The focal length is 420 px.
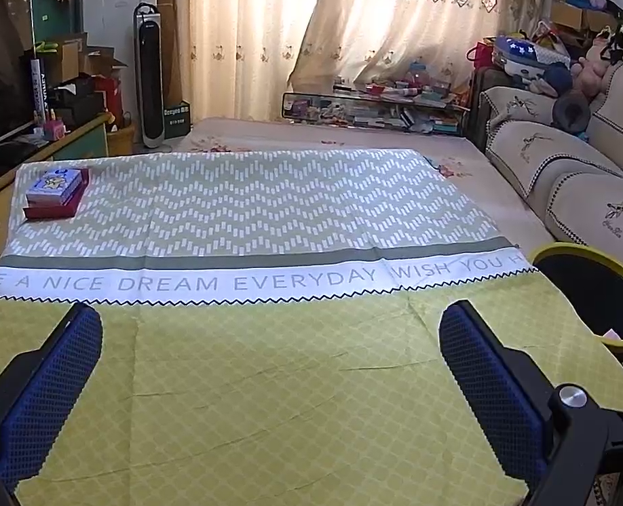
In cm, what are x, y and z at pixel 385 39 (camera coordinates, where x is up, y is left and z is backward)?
(150.0, -56.0, -267.2)

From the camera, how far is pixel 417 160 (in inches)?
25.17

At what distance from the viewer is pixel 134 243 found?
0.426m

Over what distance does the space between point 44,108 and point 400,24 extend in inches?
93.57

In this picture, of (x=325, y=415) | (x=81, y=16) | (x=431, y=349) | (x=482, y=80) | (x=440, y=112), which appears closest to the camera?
(x=325, y=415)

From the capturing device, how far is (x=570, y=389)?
72mm

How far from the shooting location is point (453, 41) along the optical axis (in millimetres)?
2639

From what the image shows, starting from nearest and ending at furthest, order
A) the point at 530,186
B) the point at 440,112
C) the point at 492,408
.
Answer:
the point at 492,408, the point at 530,186, the point at 440,112

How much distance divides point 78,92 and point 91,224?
1.812 meters

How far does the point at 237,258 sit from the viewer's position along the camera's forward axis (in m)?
0.424

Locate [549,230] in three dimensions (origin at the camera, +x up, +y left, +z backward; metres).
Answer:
(0.060, -1.024, -1.586)

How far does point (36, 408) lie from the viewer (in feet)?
0.226

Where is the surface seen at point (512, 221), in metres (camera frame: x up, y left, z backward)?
(0.110, -0.872, -1.657)

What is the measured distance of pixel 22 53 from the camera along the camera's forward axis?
4.927 feet

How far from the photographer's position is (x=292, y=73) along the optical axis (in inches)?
110.83

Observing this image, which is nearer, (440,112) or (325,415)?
(325,415)

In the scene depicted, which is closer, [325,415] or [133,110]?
[325,415]

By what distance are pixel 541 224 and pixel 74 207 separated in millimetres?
1763

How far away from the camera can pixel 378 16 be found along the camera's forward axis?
2.580 m

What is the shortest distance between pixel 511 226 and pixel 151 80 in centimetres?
214.1

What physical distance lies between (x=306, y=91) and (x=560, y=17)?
195.0 cm

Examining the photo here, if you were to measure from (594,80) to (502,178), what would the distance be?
92.3 centimetres

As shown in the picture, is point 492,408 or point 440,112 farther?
point 440,112
